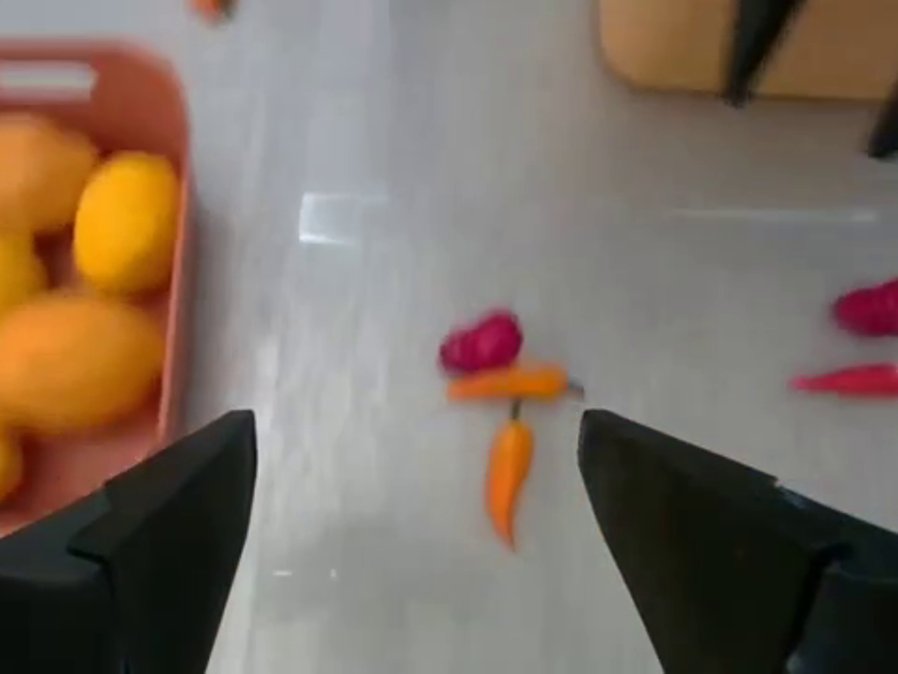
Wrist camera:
Which side of the red chili near (880, 309) needs a block so the yellow-orange round fruit near (12, 165) can't slide sideways into it, right or left, from the camera's view?
[1] left
[2] right

[1] left

If y counts upward from the bottom of the image, does min(y of the red chili near (880, 309), y of the yellow-orange round fruit near (12, 165)) equal the y of the red chili near (880, 309)?
[1] no
[2] yes

[2] yes

If I tell a helper to swap the yellow-orange round fruit near (12, 165) with the red chili near (880, 309), in which direction would they carry the yellow-orange round fruit near (12, 165) across the image, right or left?
[1] right
[2] left

[1] right

